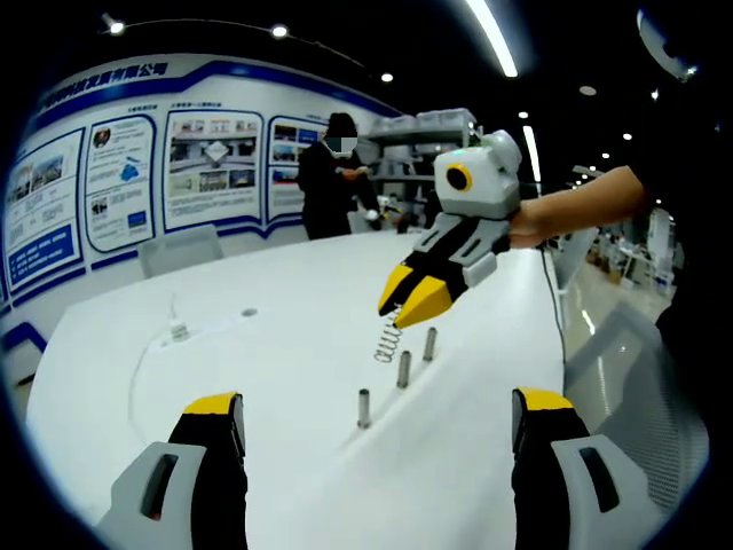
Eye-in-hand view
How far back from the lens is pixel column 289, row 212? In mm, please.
2285 mm
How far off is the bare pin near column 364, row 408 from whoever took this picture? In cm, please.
23.1 cm
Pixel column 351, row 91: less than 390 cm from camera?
Yep
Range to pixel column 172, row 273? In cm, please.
71.0 cm
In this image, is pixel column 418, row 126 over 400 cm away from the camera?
Nope
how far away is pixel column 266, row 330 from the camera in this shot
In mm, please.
426 mm
